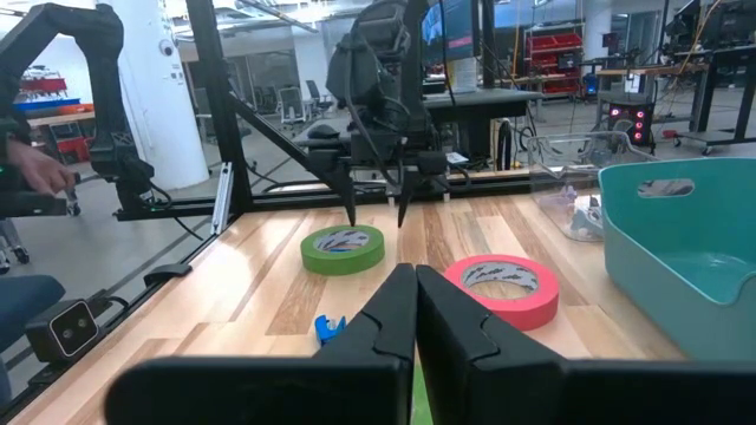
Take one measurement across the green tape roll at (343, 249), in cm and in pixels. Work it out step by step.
Actual size ≈ 11.5 cm
Opposite edges: (301, 250), (384, 250)
Apparent size = 384 - 301 = 83 px
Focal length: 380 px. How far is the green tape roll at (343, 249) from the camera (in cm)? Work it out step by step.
Depth = focal length · actual size / apparent size = 380 · 11.5 / 83 = 52.7 cm
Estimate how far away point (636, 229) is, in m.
0.447
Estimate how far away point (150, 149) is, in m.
3.688
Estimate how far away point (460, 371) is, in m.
0.063
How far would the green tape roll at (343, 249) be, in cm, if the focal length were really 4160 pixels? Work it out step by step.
Depth = focal length · actual size / apparent size = 4160 · 11.5 / 83 = 576.4 cm
